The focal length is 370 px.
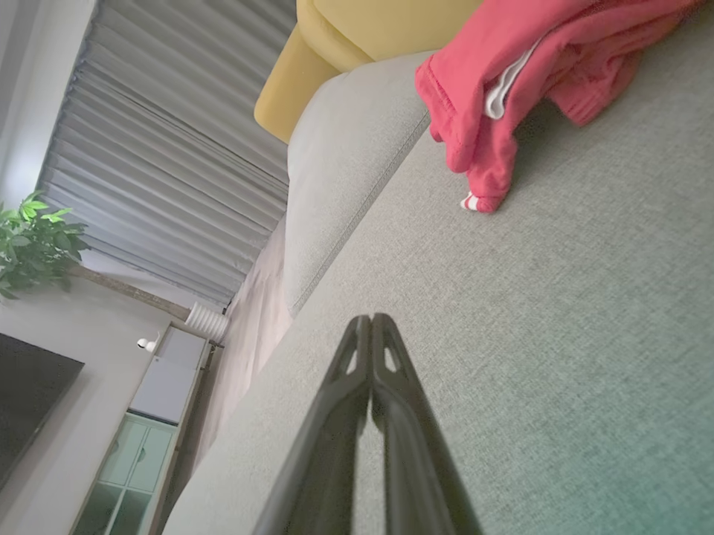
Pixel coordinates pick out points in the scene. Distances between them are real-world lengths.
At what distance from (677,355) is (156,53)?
395.9 cm

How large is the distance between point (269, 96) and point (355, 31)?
1693 mm

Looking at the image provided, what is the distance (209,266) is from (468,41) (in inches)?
165.35

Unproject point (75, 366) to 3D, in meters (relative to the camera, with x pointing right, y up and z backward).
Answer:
(-1.967, -0.692, -2.510)

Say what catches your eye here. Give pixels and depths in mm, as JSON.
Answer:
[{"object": "grey pleated curtain", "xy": [166, 172], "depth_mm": 3579}, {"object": "leafy green plant", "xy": [28, 241], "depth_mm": 2786}]

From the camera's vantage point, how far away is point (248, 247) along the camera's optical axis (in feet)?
13.222

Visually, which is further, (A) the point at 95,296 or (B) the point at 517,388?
(A) the point at 95,296

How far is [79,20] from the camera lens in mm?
2936

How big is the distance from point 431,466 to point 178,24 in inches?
154.64

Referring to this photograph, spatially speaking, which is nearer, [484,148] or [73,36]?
[484,148]

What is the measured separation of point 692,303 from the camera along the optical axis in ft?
0.368

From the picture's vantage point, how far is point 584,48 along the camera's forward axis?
0.170m

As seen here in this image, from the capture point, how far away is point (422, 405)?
0.069 metres

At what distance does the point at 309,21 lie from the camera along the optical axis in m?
1.590

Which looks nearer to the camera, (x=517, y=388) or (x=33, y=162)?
(x=517, y=388)

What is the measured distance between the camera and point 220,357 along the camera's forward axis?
10.138 feet

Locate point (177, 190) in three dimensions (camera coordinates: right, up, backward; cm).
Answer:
(-175.7, 74.9, -367.8)

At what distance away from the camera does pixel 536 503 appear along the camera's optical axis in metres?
0.122
